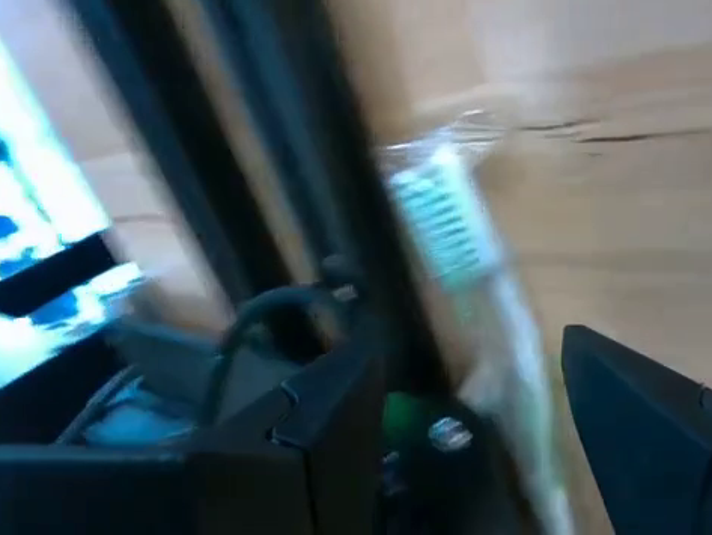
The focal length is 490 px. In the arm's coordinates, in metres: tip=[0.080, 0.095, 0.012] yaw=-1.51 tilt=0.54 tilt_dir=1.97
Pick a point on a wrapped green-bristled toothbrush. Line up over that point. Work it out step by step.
Wrapped green-bristled toothbrush: pixel (446, 219)
Spot straight below the gripper: (515, 294)
Gap right in the picture ~ -0.021 m
Gap up in the picture ~ 0.017 m
Picture right, in the arm's axes = (cos(yaw), sin(yaw)) = (cos(-1.51), sin(-1.51)) = (0.061, -0.998)
Picture up, in the arm's axes = (-sin(yaw), cos(yaw)) = (0.998, 0.061)
Move = gap right * picture right + gap up * picture up = -0.021 * (0.061, -0.998) + 0.017 * (0.998, 0.061) = (0.016, 0.022) m
Goal = tip + move = (0.080, 0.095) + (0.016, 0.022) = (0.096, 0.117) m
Length of the move = sqrt(0.016**2 + 0.022**2) = 0.027 m
Lined up already (within 0.02 m)? 0.027 >= 0.02, so no
